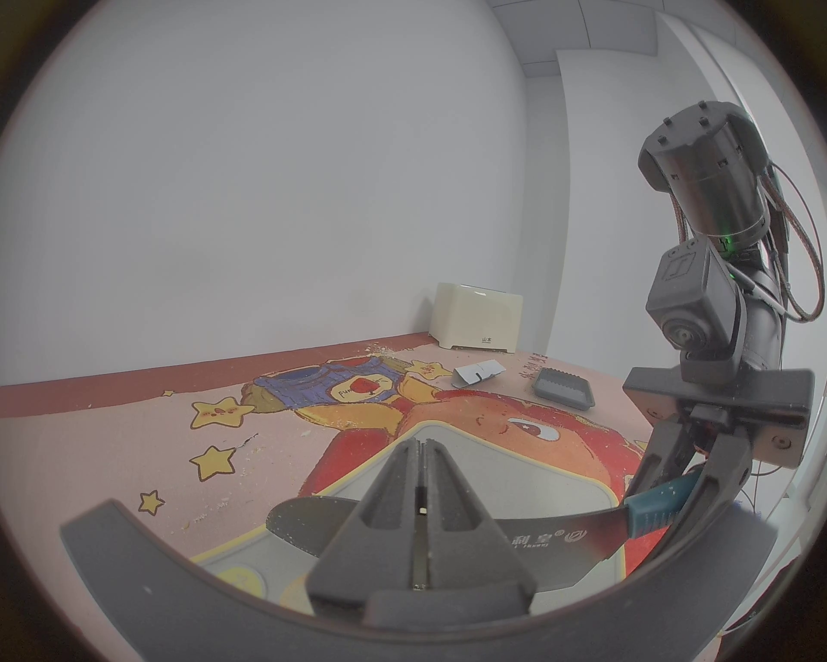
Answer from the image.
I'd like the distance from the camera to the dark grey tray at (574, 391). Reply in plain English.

The dark grey tray at (574, 391) has a depth from the camera of 35.9 cm.

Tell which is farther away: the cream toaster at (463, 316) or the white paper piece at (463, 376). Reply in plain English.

Checking the cream toaster at (463, 316) against the white paper piece at (463, 376), the farther from the camera turns out to be the cream toaster.

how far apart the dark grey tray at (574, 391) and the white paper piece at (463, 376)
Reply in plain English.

The segment joining the dark grey tray at (574, 391) and the white paper piece at (463, 376) has a length of 23.5 cm.

